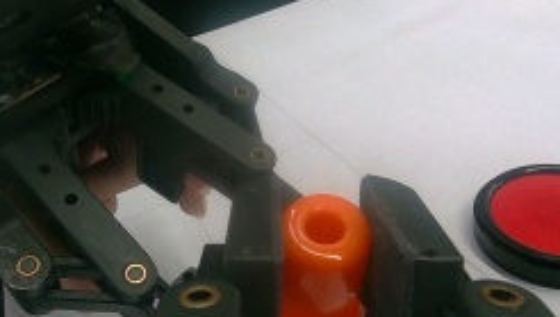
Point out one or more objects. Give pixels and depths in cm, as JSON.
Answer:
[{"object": "orange stamp", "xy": [322, 279], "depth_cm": 8.1}]

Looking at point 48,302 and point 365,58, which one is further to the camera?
point 365,58

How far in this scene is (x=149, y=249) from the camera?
0.262m

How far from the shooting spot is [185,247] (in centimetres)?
25.8

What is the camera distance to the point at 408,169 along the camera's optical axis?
0.279 metres

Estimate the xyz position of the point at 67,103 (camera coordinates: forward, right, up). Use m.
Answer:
(0.131, -0.056, 0.014)

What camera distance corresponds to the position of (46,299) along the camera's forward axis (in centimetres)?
10.7

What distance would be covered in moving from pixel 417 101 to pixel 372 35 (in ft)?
0.395

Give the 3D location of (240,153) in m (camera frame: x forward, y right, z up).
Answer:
(0.132, -0.011, 0.001)

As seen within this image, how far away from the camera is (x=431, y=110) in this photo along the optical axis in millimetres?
324

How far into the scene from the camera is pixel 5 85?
118 mm

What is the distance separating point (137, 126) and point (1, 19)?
4.9 cm

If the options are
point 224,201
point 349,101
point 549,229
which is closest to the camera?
point 549,229

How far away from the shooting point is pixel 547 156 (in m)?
0.267

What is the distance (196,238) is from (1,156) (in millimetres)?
156

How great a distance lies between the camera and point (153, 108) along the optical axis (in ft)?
0.441

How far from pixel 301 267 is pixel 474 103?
0.275 m

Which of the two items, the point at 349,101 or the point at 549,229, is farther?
the point at 349,101
